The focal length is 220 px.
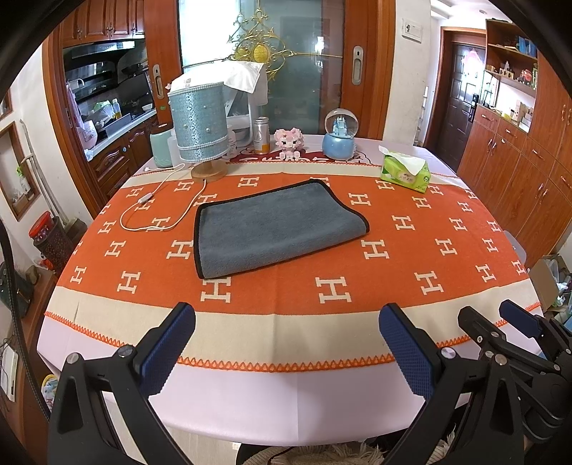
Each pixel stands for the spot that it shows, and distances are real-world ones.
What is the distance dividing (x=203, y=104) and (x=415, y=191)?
1.851ft

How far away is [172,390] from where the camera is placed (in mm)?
204

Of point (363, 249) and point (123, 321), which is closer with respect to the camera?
point (123, 321)

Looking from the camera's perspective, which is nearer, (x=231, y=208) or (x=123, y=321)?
(x=123, y=321)

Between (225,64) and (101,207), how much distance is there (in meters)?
1.231

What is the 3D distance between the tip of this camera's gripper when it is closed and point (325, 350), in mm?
165

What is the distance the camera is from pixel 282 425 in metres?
0.186

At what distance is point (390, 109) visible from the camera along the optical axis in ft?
2.232

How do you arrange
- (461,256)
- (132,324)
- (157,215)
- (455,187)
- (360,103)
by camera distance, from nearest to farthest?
(132,324)
(461,256)
(157,215)
(455,187)
(360,103)

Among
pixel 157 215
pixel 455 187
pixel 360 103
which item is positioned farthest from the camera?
pixel 360 103

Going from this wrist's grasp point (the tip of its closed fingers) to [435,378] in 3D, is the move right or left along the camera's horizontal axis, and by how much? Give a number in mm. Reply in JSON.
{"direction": "right", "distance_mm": 56}

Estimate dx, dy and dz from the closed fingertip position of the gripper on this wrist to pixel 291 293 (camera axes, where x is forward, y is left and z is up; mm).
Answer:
(180, -11, -38)

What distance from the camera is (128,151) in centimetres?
132.1

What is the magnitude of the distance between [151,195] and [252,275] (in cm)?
37.7

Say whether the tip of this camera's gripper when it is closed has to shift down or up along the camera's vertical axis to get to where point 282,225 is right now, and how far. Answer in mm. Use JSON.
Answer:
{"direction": "up", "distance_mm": 64}

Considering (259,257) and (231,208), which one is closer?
(259,257)

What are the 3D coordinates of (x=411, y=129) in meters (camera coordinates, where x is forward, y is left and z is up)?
(0.729, -0.537, 0.477)

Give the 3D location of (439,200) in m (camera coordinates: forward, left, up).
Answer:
(0.478, -0.414, 0.112)

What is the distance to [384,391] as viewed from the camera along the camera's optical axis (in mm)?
206

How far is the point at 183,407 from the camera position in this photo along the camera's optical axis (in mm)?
191

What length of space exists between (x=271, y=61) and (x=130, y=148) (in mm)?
1418

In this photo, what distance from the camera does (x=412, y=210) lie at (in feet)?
1.466

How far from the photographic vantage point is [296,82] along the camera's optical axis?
0.670 metres

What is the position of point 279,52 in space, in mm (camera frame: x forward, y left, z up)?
(568, 18, 676)

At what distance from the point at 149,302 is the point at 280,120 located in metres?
0.797

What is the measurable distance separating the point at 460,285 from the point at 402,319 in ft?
1.124

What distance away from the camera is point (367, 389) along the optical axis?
21.1 centimetres
